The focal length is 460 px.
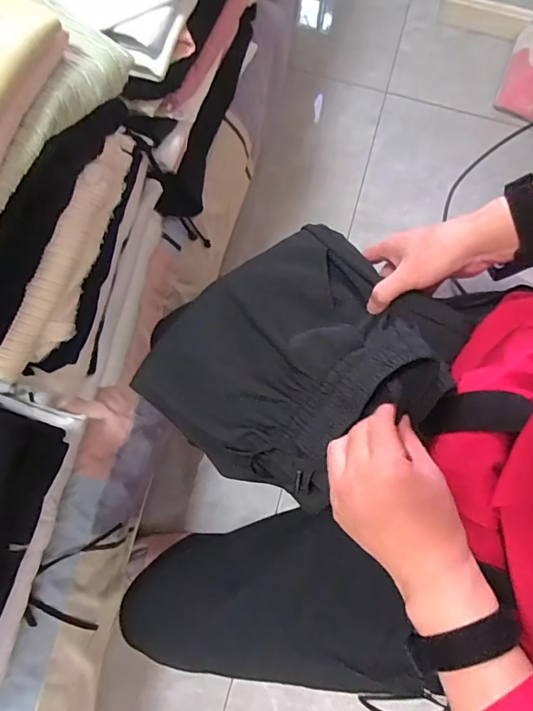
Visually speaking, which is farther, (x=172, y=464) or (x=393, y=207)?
(x=393, y=207)

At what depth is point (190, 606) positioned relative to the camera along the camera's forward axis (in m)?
0.446

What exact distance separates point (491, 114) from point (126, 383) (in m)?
1.132

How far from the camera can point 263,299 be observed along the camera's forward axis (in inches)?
17.68

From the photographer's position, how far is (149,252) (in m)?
0.603

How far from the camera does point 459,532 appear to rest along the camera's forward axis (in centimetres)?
30.5

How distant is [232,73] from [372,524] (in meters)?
0.627

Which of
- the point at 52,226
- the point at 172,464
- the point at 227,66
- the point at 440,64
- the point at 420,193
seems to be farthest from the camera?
the point at 440,64

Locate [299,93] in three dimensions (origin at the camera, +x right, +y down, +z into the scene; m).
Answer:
(0.080, -0.636, 1.117)

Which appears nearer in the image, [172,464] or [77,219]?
[77,219]

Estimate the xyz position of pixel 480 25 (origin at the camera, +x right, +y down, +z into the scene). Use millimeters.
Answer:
(559, -861, 1199)

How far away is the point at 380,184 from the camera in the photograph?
113.1 centimetres

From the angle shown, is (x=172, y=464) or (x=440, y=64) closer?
(x=172, y=464)

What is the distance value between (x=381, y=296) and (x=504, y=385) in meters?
0.136

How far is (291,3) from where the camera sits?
2.577 ft

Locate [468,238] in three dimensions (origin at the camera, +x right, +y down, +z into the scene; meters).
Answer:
(0.171, -0.099, 0.388)

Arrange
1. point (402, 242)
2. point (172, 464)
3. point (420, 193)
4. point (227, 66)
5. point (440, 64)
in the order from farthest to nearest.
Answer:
point (440, 64) → point (420, 193) → point (172, 464) → point (227, 66) → point (402, 242)

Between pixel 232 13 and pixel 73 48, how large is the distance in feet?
1.062

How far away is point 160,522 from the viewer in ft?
3.053

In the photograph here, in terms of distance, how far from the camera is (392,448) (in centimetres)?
31.7

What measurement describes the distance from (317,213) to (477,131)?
45.3cm

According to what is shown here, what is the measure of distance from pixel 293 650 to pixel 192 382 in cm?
26.1

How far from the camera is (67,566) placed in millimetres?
541
